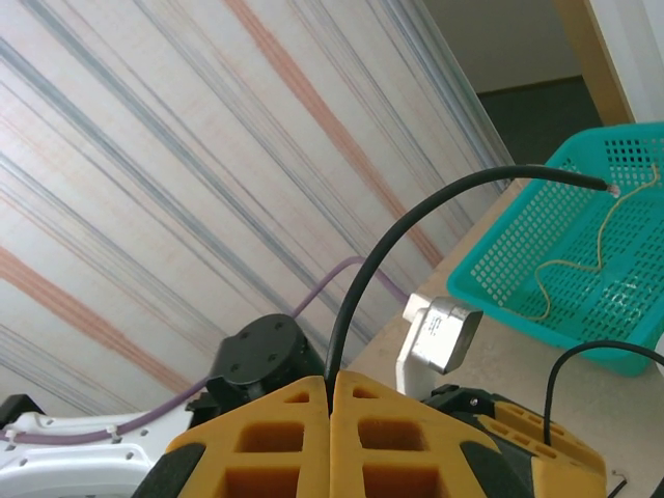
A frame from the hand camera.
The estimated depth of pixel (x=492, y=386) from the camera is 56.0 cm.
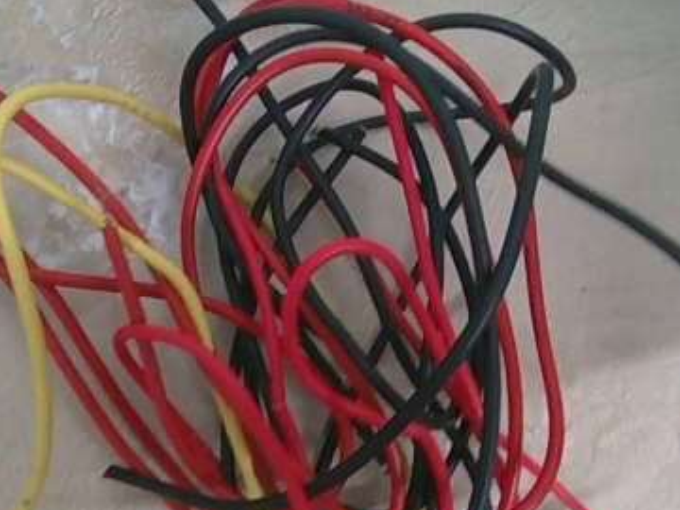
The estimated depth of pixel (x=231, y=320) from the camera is 16.9 cm.
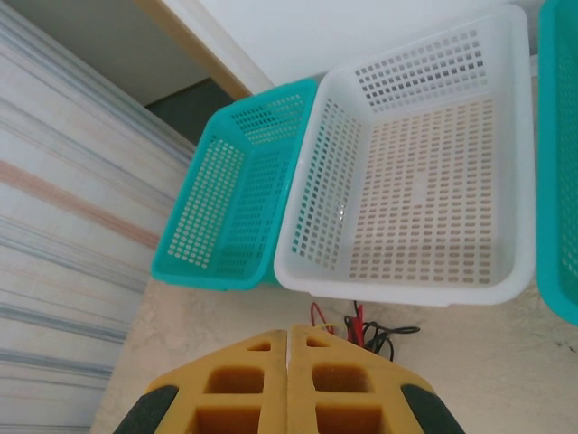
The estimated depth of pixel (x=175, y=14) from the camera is 63.7 cm.
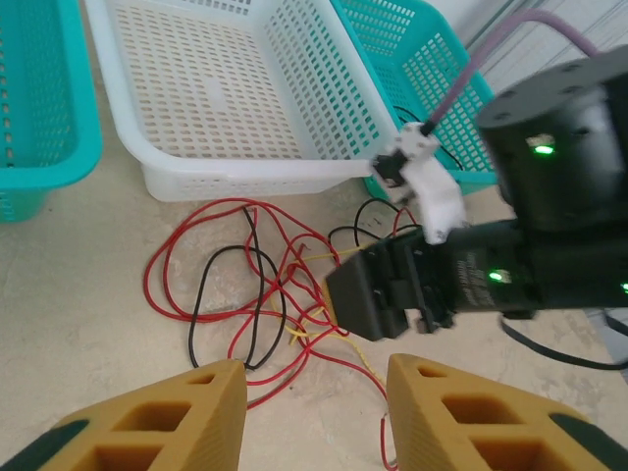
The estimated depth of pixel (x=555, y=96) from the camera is 15.7 cm.
